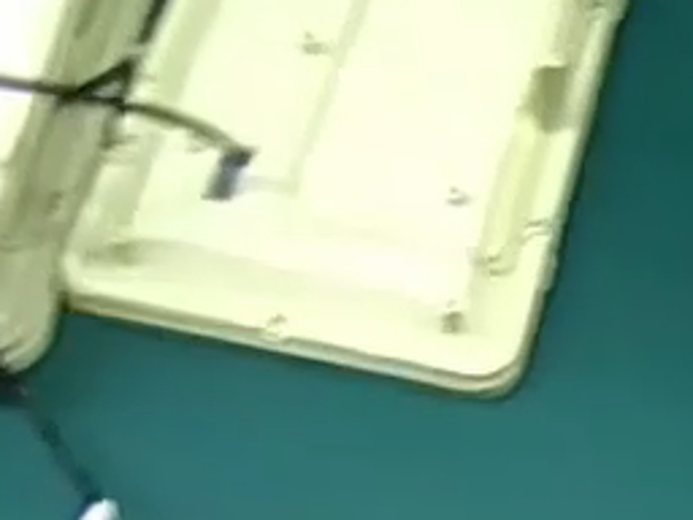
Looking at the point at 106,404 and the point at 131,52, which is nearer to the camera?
the point at 106,404

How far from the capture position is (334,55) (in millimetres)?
379

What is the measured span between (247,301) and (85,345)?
1.41 inches

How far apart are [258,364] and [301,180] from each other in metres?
0.041

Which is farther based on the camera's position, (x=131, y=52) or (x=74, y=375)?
(x=131, y=52)

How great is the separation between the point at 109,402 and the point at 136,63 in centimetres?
8.2

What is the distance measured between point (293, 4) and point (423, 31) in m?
0.031

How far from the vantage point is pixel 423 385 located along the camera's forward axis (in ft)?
1.147

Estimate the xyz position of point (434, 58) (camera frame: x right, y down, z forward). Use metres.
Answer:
(0.020, -0.045, 0.377)

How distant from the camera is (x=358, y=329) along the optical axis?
0.349 meters

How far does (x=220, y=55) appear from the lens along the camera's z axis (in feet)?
1.247

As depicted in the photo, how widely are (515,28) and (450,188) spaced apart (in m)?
0.046

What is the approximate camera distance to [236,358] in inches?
14.00

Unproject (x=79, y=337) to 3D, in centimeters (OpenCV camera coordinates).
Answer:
(-5.6, 1.6, 36.3)

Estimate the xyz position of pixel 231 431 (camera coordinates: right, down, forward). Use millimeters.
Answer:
(-23, 35, 349)

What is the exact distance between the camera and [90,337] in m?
0.362

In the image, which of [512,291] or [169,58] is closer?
[512,291]

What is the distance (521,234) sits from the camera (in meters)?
0.357

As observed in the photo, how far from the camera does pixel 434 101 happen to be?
37.1 centimetres

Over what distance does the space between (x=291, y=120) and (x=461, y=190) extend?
42mm

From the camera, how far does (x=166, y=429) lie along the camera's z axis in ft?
1.153
